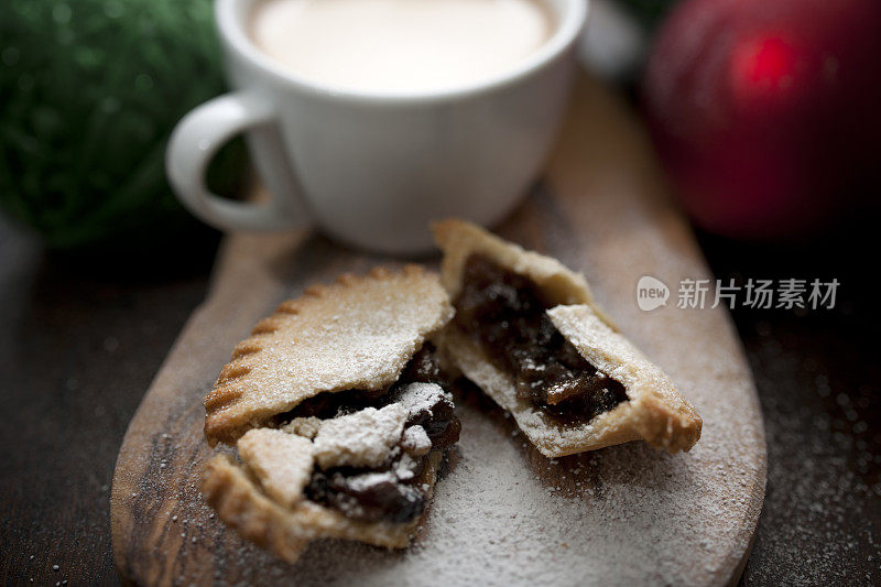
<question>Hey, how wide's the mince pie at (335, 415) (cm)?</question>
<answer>~6.4 cm.</answer>
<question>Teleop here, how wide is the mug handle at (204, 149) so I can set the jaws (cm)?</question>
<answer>~2.8 cm.</answer>
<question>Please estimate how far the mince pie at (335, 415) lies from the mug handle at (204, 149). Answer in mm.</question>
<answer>~76 mm.</answer>
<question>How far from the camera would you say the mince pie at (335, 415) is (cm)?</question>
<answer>~25.0 cm.</answer>
